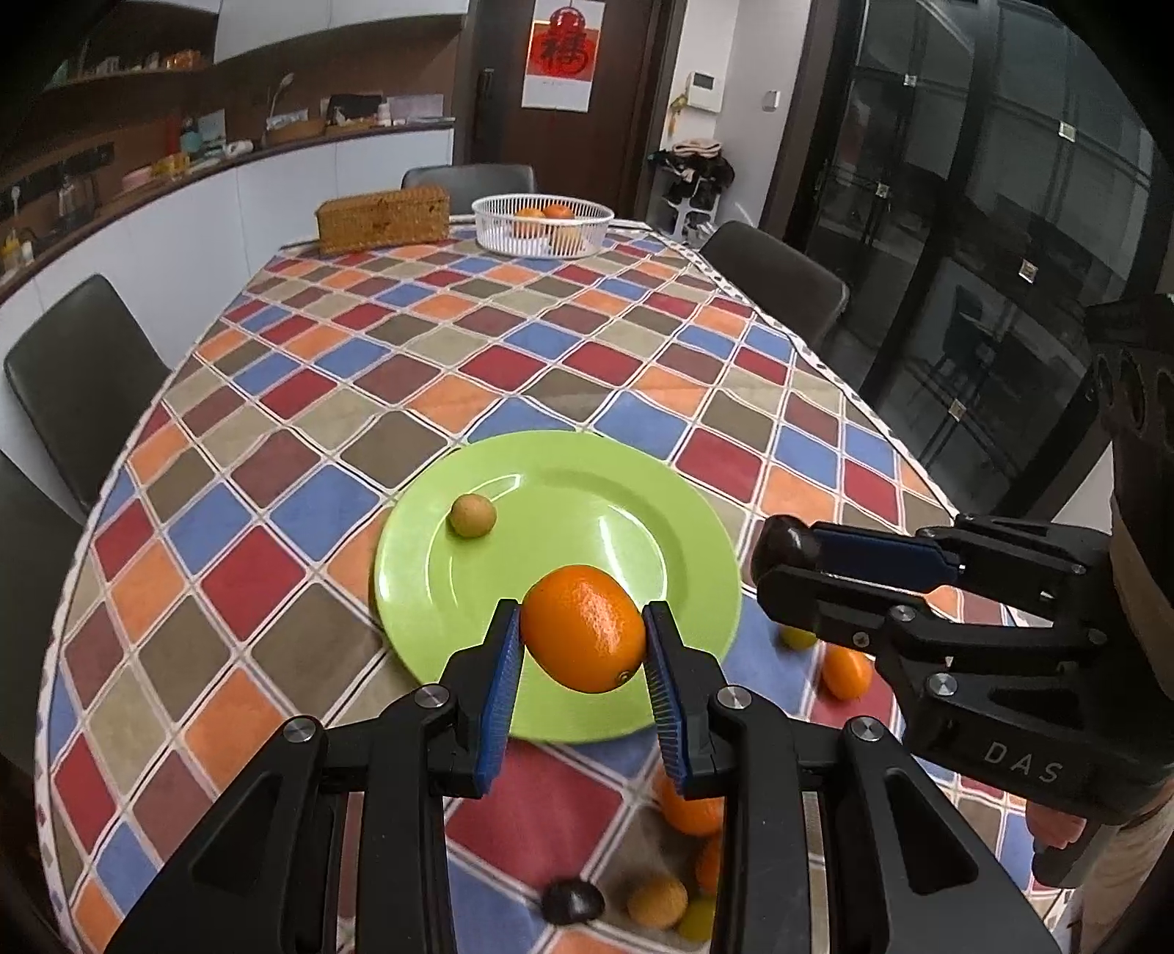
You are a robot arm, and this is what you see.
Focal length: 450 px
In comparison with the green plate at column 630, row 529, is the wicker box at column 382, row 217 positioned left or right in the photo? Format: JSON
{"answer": "left"}

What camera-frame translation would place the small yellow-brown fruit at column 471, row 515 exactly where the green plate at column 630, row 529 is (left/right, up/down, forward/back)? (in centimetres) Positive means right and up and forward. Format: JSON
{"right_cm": 10.0, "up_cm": -1.1, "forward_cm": 3.5}

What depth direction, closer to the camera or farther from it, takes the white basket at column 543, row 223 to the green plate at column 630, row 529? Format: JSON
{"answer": "closer"}

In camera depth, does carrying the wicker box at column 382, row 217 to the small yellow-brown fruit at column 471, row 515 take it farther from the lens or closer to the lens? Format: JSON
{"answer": "closer"}

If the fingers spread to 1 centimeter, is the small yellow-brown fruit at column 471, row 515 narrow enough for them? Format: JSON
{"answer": false}

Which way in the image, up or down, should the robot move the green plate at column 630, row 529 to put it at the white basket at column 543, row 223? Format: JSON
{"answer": "up"}

